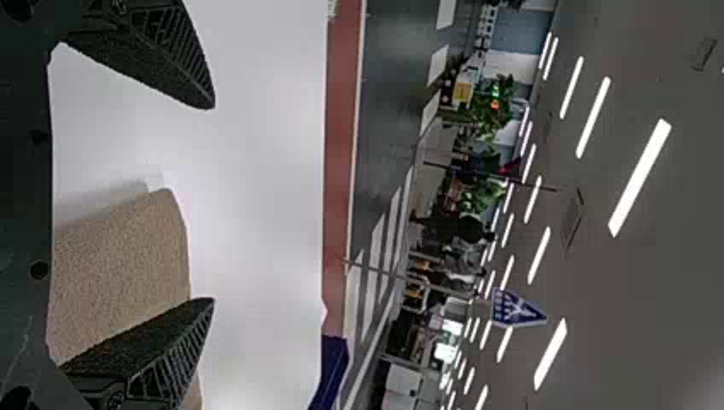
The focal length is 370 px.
The range from the camera to the spot at pixel (x=646, y=139) is 3.81 meters.
From the look of it, the spot at pixel (x=212, y=250) is 0.41 meters from the camera.
The distance between the camera and the spot at pixel (x=456, y=374) comes out to 8.68 meters.
The photo places the spot at pixel (x=482, y=106) at a depth of 8.66 meters.
The spot at pixel (x=369, y=199) lies at roughly 4.16 meters from the camera.
The straight-line distance between the spot at pixel (x=116, y=84) and the spot at pixel (x=369, y=199) is 3.91 meters.
The camera sees the spot at pixel (x=255, y=87) at a depth of 0.42 meters.
The spot at pixel (x=116, y=84) sits 0.26 meters from the camera.
